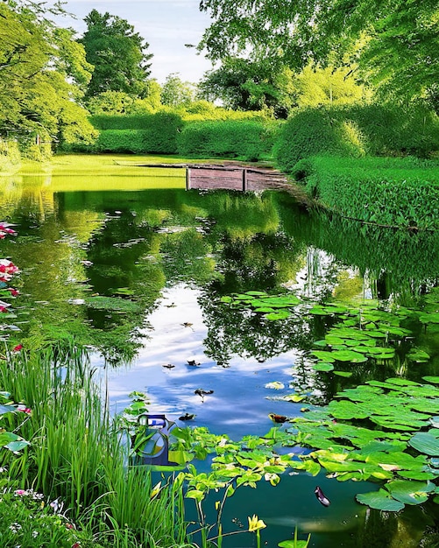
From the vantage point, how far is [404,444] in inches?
147

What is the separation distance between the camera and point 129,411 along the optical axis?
4.16 metres

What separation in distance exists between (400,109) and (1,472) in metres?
22.8

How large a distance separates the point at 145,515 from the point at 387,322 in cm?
461

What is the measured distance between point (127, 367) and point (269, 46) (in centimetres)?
1454

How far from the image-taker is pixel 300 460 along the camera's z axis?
12.0ft

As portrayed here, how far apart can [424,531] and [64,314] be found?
4439mm

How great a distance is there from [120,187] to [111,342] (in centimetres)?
1778

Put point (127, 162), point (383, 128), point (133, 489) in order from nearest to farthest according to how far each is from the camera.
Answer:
point (133, 489) < point (383, 128) < point (127, 162)

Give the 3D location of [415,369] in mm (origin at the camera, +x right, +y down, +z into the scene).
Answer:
(1632, 798, 5297)

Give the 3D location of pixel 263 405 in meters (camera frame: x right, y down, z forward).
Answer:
(0.31, 0.93, 4.47)

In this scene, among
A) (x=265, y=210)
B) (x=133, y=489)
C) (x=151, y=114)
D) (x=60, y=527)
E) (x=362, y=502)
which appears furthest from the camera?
(x=151, y=114)

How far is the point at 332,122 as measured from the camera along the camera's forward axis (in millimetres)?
22281

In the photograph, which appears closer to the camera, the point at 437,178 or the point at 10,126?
the point at 437,178

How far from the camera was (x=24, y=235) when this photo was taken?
470 inches

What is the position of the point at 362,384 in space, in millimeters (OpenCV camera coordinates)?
(1103, 856, 4922)

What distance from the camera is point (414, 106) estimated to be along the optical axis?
22.1 m

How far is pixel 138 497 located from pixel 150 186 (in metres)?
21.7

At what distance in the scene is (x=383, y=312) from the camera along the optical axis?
7.07 meters

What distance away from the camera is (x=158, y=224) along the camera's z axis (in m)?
14.2

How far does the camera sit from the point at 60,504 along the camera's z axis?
263cm

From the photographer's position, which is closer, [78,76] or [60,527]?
[60,527]
